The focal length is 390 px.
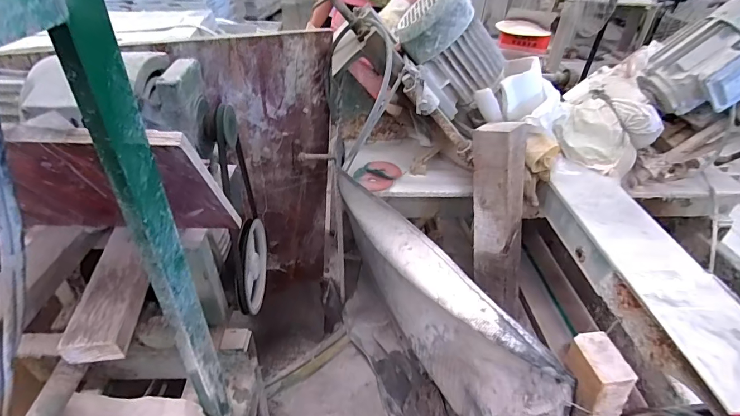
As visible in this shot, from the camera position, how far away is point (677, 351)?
0.515 metres

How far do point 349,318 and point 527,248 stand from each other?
25.37 inches

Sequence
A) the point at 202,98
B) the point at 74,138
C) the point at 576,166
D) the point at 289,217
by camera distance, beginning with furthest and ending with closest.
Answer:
the point at 289,217 → the point at 576,166 → the point at 202,98 → the point at 74,138

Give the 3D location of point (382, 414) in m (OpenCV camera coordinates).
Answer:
(0.037, 0.615, 1.163)

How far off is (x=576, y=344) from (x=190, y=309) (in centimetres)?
52.2

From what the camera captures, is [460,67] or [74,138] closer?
[74,138]

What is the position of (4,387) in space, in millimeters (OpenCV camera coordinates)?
(-463, 227, 494)

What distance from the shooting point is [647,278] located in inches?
24.94

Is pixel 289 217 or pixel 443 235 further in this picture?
pixel 443 235

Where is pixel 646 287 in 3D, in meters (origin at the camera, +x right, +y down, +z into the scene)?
(0.436, 0.125, 0.615)

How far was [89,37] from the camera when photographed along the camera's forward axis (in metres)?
0.291

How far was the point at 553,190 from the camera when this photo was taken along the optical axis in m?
0.810

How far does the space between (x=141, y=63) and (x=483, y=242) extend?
0.733 m

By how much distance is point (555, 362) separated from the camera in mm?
585

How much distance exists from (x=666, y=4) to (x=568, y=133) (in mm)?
1571

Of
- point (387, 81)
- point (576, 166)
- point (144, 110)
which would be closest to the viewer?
point (144, 110)

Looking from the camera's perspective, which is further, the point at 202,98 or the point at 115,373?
the point at 115,373

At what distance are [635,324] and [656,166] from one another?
0.492m

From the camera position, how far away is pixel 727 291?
61.5 centimetres

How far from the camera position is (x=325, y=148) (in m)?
1.118

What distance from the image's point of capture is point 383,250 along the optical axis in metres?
0.840

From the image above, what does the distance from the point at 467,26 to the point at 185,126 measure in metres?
0.538

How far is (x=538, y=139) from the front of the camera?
801mm
